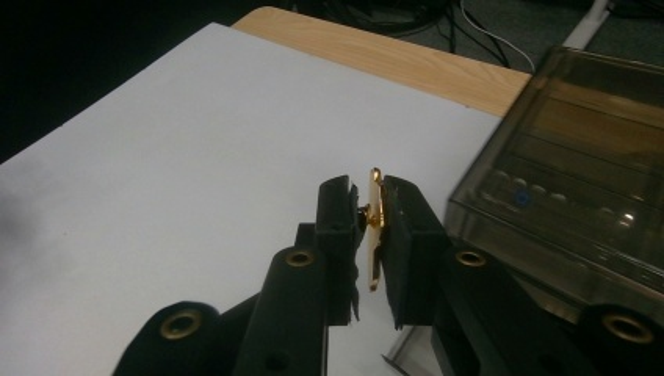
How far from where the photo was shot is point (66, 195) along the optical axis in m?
0.345

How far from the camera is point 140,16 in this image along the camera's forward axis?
20.77 inches

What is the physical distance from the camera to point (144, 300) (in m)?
0.261

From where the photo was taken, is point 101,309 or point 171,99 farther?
point 171,99

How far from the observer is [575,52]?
200mm

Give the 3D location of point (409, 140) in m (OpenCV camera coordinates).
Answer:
(0.072, -0.044, 0.313)

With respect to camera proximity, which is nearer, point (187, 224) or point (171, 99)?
point (187, 224)

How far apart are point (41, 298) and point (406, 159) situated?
0.326 metres

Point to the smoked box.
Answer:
(572,204)

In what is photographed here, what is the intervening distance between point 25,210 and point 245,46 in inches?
12.24

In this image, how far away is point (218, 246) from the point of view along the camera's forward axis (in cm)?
27.9

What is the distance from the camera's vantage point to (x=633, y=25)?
139.6 cm

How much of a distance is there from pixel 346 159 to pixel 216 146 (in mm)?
139

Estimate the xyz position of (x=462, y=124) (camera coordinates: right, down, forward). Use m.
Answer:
(0.122, -0.058, 0.315)

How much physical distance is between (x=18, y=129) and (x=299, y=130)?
38.6cm

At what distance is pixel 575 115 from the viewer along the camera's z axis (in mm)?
222

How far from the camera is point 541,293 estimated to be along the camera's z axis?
15.9 cm

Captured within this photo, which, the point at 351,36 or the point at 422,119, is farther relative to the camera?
the point at 351,36
